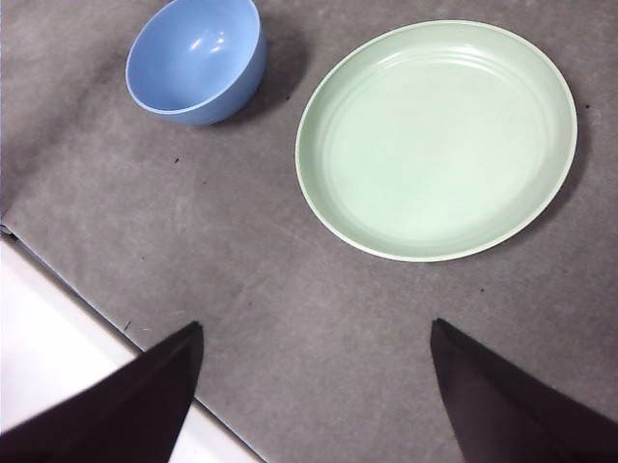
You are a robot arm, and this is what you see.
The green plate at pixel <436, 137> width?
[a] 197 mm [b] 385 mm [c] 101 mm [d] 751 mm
[a] 197 mm
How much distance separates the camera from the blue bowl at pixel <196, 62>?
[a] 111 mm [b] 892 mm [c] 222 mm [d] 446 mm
[d] 446 mm
